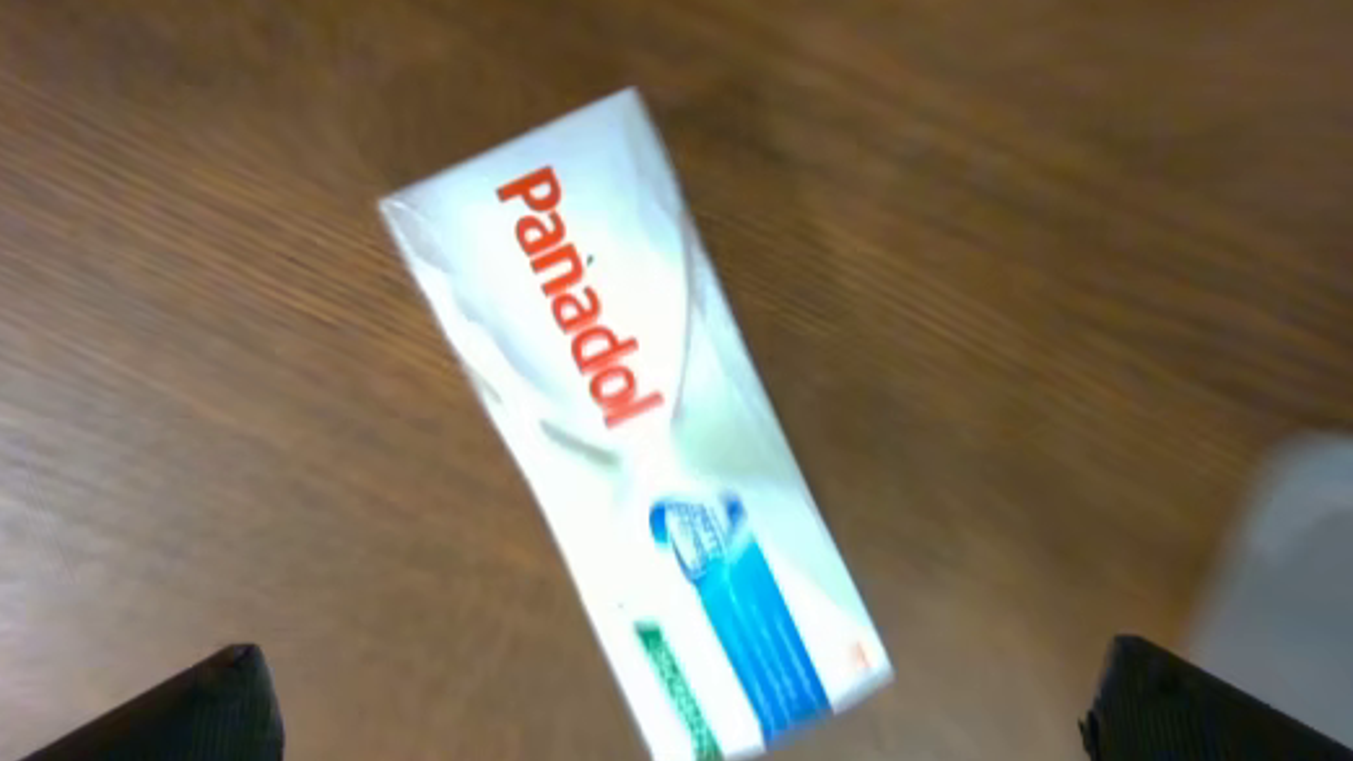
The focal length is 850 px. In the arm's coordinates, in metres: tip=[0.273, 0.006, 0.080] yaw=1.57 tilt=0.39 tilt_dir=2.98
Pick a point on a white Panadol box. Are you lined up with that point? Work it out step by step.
White Panadol box: at (549, 245)
Where the gripper would land: (667, 553)
Gap right in the image ~ -0.021 m
Gap up in the image ~ 0.055 m
Image right, in the arm's axes = (cos(yaw), sin(yaw)) = (cos(1.57), sin(1.57)) = (0.001, 1.000)
Image up, in the arm's axes = (-sin(yaw), cos(yaw)) = (-1.000, 0.001)
Move = gap right * image right + gap up * image up = -0.021 * (0.001, 1.000) + 0.055 * (-1.000, 0.001) = (-0.055, -0.021) m
Goal = tip + move = (0.273, 0.006) + (-0.055, -0.021) = (0.218, -0.015) m
Distance to move = sqrt((-0.055)**2 + (-0.021)**2) = 0.059 m
Lined up (within 0.02 m)? 0.059 >= 0.02, so no
